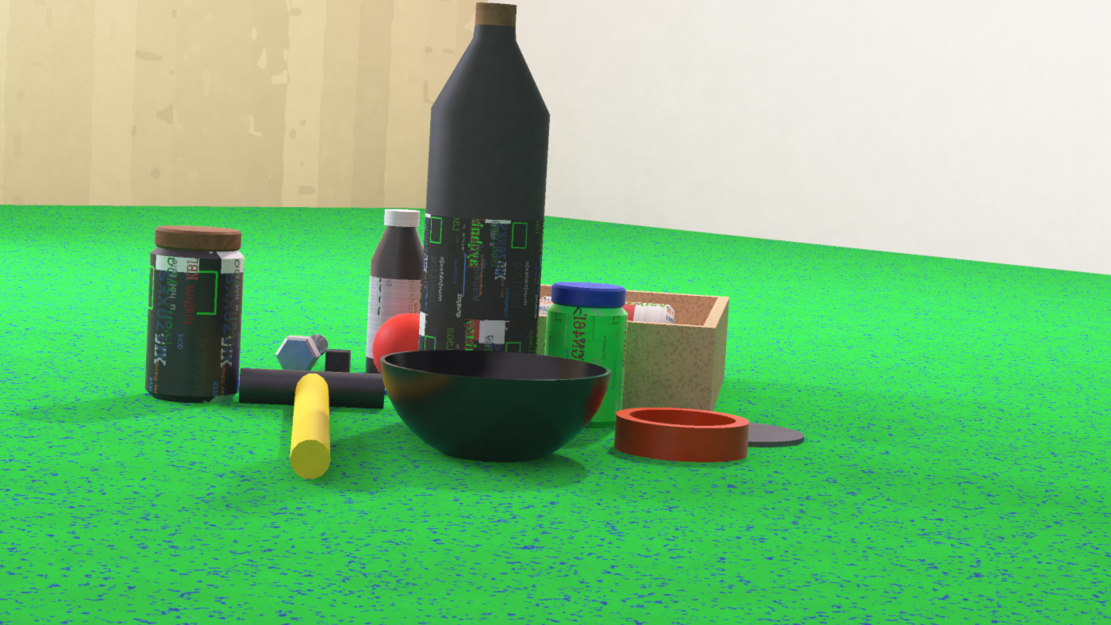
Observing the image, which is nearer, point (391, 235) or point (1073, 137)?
point (391, 235)

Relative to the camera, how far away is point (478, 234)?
154.8 centimetres

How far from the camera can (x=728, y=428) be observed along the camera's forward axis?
1.491 meters

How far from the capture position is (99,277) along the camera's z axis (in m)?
2.630

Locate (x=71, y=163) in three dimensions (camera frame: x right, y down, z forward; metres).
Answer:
(-0.925, -0.285, 4.108)

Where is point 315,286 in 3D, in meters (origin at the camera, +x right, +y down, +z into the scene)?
(-0.299, -0.032, 2.671)

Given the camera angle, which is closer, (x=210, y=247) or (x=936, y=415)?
(x=210, y=247)

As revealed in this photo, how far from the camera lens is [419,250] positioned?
184.1 cm

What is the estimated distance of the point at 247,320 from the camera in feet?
7.337

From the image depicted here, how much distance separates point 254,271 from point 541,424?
4.900ft

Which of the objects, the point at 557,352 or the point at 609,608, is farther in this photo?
the point at 557,352

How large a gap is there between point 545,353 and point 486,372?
3.87 inches

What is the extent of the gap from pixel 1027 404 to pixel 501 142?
61.8 cm

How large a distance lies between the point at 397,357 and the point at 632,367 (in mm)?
253

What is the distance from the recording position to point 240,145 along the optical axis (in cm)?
439.9

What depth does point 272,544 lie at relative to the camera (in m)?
1.133

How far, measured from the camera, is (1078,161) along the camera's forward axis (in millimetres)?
3864

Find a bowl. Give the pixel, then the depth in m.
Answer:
(493, 404), 1.390 m

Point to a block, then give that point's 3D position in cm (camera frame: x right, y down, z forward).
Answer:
(337, 360), at (-18.6, 4.1, 183.4)
